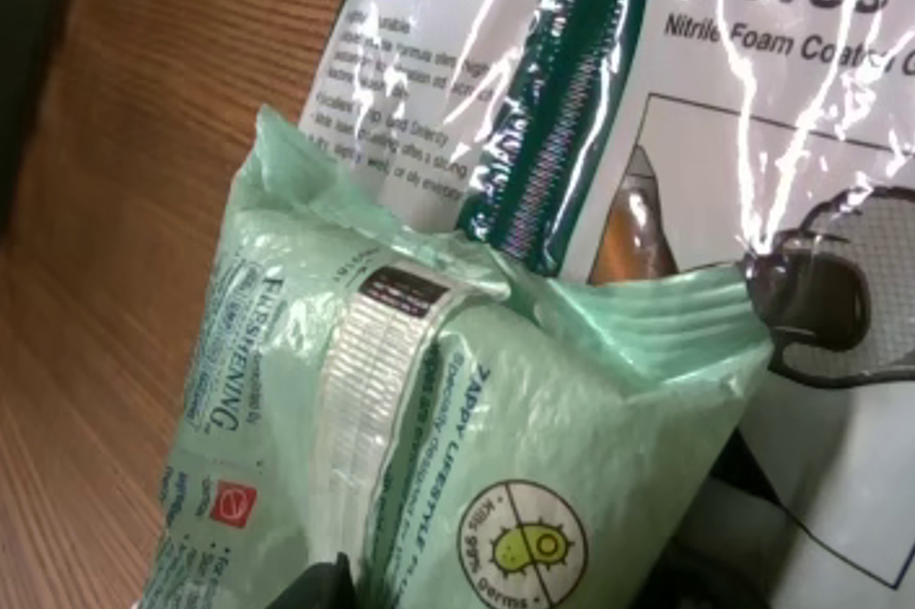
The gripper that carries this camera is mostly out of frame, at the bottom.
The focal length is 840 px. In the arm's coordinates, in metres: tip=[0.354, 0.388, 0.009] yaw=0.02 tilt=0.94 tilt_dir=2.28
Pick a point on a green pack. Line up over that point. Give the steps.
Green pack: at (460, 415)
Where the gripper would land: (505, 604)
Gap right in the picture ≈ 0.009 m (measured in the arm's xy plane; from this camera angle, the point appears left of the landing spot)
Gap up in the picture ≈ 0.020 m
Picture right, in the arm's axes = (cos(yaw), sin(yaw)) = (cos(0.02), sin(0.02)) = (1.000, 0.020)
Picture up, in the arm's axes = (-sin(yaw), cos(yaw)) = (-0.020, 1.000)
Move = gap right · picture right + gap up · picture up = 0.009 · (1.000, 0.020) + 0.020 · (-0.020, 1.000) = (0.009, 0.020) m
Goal = tip + move = (0.354, 0.388) + (0.009, 0.020) = (0.363, 0.408) m
Distance to move = √(0.009² + 0.020²) = 0.022 m
Lined up before moving (within 0.02 m)? 0.022 ≥ 0.02, so no
